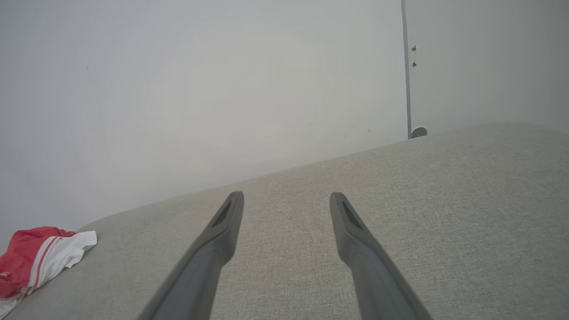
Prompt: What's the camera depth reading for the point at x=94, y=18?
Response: 49.4 centimetres

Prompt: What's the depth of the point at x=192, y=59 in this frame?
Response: 52.9 centimetres

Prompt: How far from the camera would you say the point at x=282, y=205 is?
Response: 33.0 centimetres

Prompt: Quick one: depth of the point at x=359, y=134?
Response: 60.0 centimetres

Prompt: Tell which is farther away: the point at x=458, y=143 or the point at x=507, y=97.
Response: the point at x=507, y=97

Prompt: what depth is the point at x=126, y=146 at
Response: 66.1 centimetres

